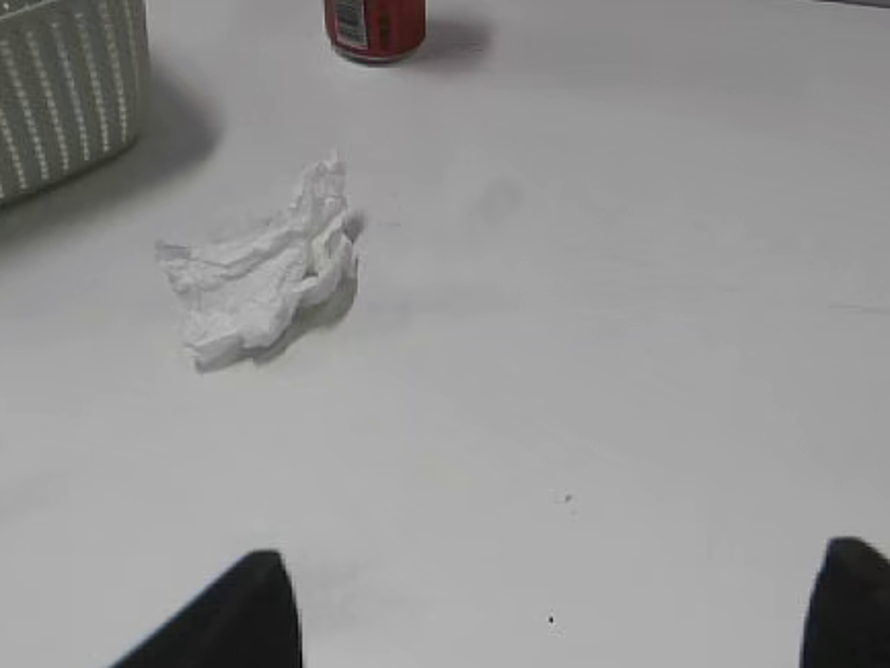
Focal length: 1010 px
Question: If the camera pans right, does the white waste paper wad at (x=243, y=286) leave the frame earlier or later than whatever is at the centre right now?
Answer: earlier

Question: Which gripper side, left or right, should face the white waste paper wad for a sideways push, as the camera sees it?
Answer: left

